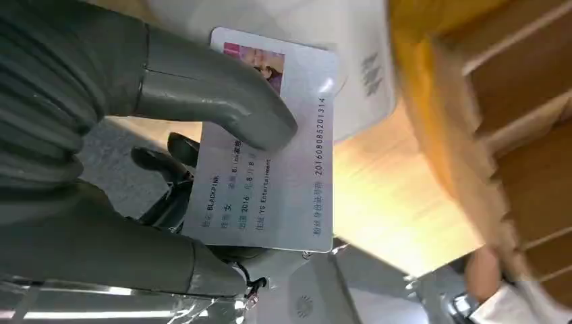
Q1. What is the distance between the camera and the surface at (248, 49)?
[a] 41.1 cm
[b] 13.7 cm
[c] 23.7 cm
[d] 71.2 cm
A1. b

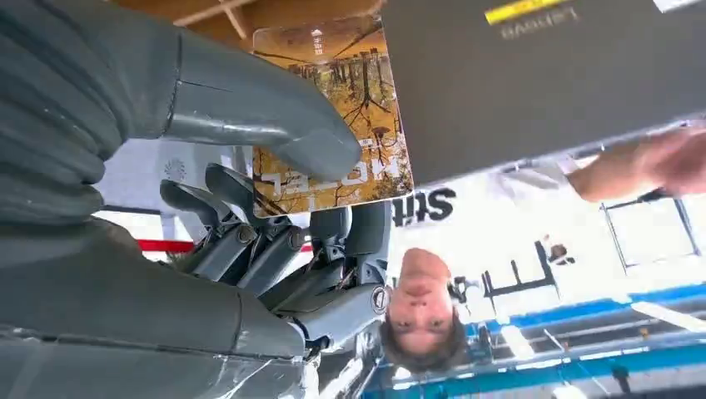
Q2. What is the distance between the camera and the surface at (448, 179)?
[a] 15.4 cm
[b] 27.0 cm
[c] 8.8 cm
[d] 47.5 cm
A2. b

